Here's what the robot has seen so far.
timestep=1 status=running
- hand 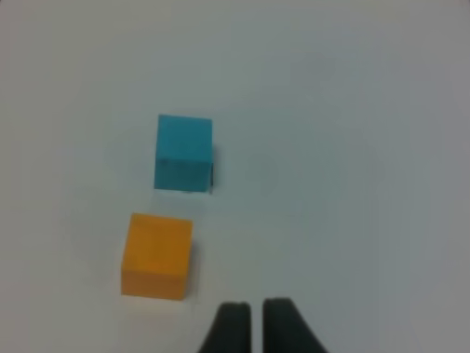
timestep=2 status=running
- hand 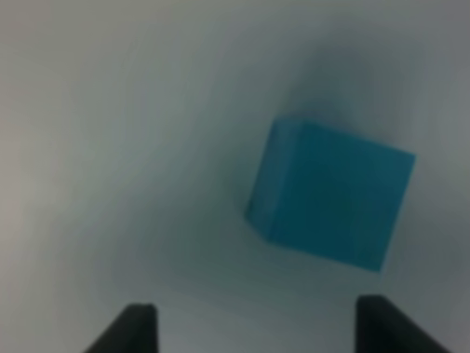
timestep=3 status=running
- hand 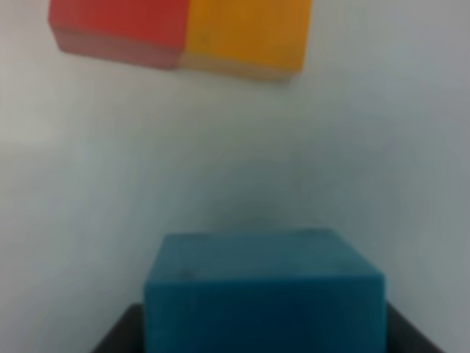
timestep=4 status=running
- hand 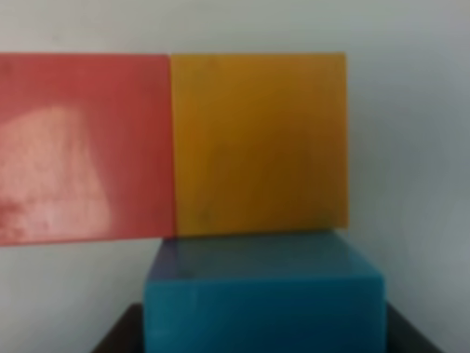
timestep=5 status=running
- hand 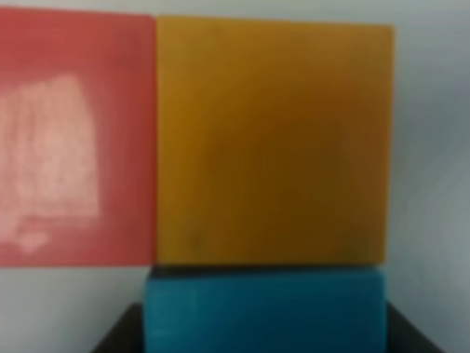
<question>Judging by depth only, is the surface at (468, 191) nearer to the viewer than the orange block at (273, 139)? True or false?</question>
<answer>False</answer>
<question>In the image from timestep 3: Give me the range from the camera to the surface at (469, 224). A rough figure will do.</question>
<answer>245 millimetres.</answer>
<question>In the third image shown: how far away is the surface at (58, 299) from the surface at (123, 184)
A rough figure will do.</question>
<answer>Roughly 49 millimetres.</answer>
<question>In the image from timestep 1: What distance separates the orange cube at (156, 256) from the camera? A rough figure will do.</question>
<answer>Around 347 millimetres.</answer>
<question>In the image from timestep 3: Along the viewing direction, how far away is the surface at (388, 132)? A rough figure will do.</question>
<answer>237 millimetres or so.</answer>
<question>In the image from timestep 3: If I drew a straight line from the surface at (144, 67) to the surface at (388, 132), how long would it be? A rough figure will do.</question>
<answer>It comes to 104 millimetres.</answer>
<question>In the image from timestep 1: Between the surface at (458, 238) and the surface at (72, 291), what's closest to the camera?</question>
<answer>That would be the surface at (72, 291).</answer>
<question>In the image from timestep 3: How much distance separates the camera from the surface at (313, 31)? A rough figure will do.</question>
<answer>It's roughly 228 millimetres from the lens.</answer>
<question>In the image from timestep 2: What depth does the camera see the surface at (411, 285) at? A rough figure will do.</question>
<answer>Depth: 228 millimetres.</answer>
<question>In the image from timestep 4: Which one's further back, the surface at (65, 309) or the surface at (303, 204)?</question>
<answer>That's the surface at (65, 309).</answer>
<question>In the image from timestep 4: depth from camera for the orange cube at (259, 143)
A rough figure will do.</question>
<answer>Roughly 126 millimetres.</answer>
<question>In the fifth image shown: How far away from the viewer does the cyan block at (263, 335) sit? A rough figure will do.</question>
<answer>Looks like 100 millimetres.</answer>
